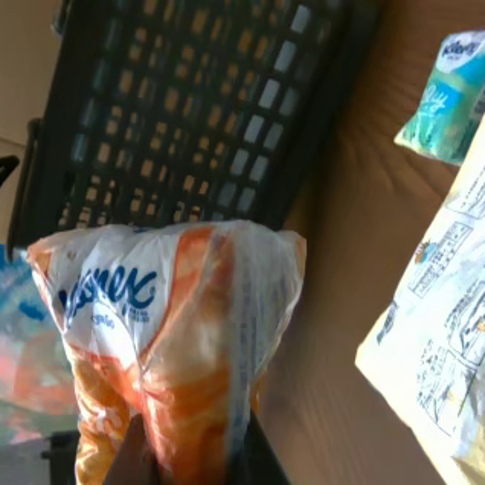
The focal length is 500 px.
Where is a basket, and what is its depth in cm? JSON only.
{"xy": [203, 83], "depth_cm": 46.4}
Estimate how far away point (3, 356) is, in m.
1.13
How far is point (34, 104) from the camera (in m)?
0.88
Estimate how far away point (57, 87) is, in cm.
44.7
